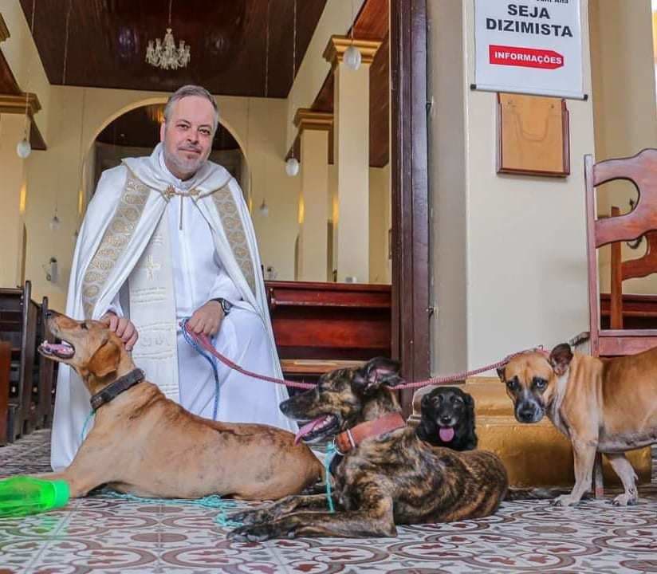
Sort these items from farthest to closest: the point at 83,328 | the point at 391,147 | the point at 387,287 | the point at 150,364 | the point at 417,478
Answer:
the point at 387,287, the point at 391,147, the point at 150,364, the point at 83,328, the point at 417,478

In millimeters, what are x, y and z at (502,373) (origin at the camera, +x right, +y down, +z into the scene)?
(666, 331, 3002)

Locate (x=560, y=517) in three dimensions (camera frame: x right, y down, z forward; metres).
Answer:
(0.80, 0.79, 2.69)

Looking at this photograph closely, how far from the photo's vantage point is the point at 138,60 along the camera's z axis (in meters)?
14.0

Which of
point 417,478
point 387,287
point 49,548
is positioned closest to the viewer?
point 49,548

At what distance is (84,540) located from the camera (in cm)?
214

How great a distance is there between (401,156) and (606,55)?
5.04 metres

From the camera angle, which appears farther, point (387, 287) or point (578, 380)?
point (387, 287)

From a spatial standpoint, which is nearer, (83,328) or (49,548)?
(49,548)

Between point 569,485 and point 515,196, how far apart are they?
136 centimetres

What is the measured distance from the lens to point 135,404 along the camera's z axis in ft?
9.75

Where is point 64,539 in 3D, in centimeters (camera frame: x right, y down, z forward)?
(-73, 69, 216)

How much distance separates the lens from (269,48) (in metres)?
13.5

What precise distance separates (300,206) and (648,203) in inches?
440

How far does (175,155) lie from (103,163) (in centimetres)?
1592

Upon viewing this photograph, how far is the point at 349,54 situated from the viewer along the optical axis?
30.4 ft

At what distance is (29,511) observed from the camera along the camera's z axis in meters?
2.62

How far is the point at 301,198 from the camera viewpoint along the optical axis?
1416cm

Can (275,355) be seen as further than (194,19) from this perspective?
No

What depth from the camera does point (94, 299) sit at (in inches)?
143

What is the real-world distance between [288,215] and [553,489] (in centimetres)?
1357

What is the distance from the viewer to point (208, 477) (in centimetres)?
287

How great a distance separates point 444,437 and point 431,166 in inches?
59.0
